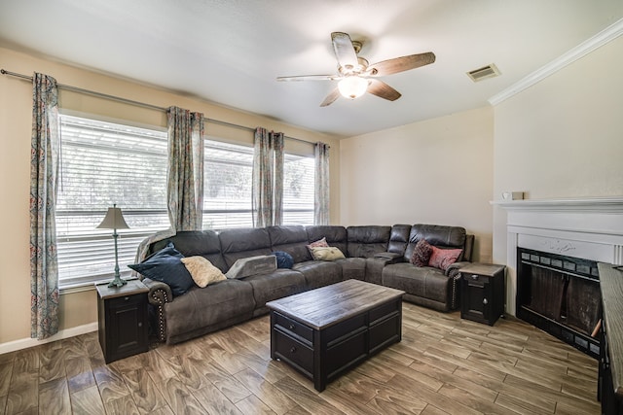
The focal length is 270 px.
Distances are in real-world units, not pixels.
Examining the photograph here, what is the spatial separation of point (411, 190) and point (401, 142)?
0.91m

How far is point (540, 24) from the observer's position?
83.3 inches

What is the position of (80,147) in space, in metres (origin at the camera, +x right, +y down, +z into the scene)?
(-2.48, -0.65, 2.93)

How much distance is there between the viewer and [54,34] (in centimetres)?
232

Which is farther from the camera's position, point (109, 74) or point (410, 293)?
point (410, 293)

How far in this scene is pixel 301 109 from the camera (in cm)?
409

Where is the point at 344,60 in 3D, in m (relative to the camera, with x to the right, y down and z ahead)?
(0.26, -1.19, 2.20)

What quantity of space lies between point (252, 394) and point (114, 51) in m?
3.22

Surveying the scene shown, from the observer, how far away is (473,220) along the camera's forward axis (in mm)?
4113

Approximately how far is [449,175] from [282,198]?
2.75m

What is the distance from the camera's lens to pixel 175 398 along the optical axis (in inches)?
76.4

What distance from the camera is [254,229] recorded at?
414cm

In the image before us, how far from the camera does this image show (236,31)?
2.23m

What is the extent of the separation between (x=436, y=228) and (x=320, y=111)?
2.56m

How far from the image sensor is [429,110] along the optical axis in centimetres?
411

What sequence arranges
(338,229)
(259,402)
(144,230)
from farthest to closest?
(338,229) > (144,230) > (259,402)

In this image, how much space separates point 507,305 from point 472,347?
1150 mm

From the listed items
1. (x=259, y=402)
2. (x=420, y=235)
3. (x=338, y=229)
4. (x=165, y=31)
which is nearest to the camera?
(x=259, y=402)

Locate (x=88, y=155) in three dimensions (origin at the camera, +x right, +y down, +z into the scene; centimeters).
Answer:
(-243, -57, 297)

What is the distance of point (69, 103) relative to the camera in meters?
2.85

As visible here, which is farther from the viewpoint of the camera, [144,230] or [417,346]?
[144,230]

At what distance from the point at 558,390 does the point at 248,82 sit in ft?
13.0

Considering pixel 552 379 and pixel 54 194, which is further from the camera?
pixel 54 194
